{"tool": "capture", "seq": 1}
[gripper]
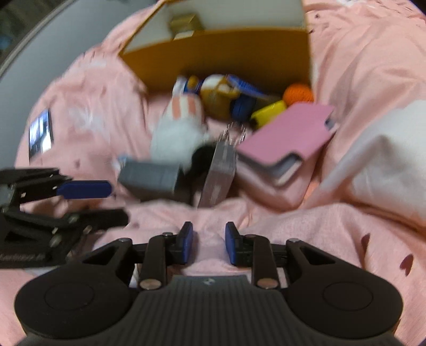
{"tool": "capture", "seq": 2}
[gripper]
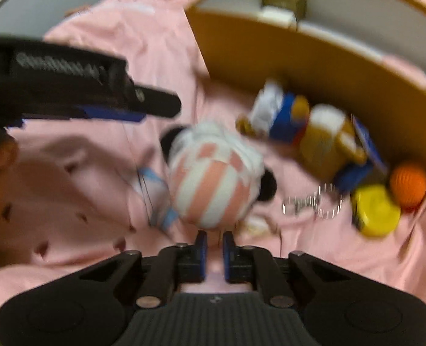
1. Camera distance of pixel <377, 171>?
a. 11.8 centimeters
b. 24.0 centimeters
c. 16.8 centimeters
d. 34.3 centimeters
c. 16.8 centimeters
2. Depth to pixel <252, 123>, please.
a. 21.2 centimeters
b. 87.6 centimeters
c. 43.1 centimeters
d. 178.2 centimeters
a. 21.2 centimeters
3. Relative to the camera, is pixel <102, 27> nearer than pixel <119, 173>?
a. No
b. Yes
a. No
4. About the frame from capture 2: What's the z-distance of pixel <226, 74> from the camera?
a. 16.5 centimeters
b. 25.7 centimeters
b. 25.7 centimeters
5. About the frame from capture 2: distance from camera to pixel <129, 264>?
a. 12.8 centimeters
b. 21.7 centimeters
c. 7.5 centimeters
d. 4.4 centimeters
c. 7.5 centimeters
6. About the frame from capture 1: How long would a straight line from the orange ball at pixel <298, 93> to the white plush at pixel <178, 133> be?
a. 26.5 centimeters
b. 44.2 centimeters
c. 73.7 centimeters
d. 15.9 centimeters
d. 15.9 centimeters
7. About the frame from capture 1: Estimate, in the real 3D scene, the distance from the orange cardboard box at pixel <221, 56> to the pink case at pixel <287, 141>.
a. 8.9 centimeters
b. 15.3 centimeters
b. 15.3 centimeters
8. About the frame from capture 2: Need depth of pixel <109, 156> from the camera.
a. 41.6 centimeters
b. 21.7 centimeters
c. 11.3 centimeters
b. 21.7 centimeters
